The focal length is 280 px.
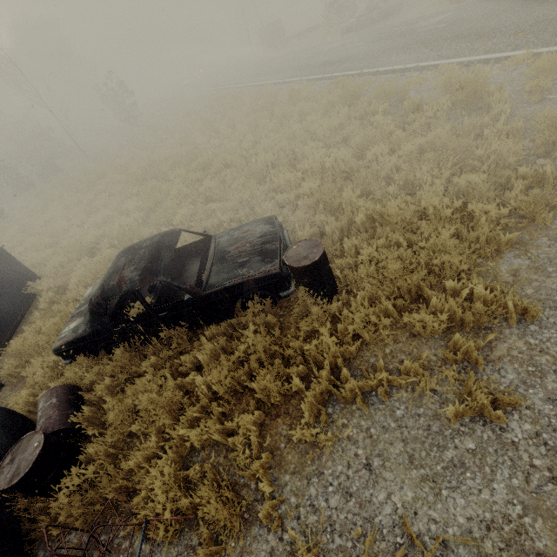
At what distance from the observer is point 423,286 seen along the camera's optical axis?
3.55 meters

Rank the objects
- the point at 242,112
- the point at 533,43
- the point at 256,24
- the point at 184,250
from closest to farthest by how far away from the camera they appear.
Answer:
the point at 184,250 < the point at 533,43 < the point at 242,112 < the point at 256,24

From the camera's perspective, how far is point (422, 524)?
2283 mm

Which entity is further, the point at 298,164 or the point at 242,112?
the point at 242,112

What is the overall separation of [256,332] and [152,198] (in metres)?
7.25

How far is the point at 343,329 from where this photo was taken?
3607 mm

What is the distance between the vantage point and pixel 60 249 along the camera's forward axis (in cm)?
934

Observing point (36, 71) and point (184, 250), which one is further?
point (36, 71)

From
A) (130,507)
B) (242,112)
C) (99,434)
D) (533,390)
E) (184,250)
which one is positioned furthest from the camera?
(242,112)

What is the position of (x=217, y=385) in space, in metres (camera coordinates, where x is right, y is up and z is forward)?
(-0.78, -1.36, 3.55)

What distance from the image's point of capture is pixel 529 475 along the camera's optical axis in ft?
7.39

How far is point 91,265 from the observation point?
7027mm

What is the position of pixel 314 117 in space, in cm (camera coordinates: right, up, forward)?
(113, 503, 873)

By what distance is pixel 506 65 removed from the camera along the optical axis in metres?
7.04

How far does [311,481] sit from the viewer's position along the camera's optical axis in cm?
276

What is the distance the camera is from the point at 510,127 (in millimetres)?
4867

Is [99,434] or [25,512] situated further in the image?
[99,434]

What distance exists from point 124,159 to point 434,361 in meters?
20.5

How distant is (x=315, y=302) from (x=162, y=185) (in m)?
9.20

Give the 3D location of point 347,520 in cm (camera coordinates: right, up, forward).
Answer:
(61, -214, 246)

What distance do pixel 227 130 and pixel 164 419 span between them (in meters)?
12.2
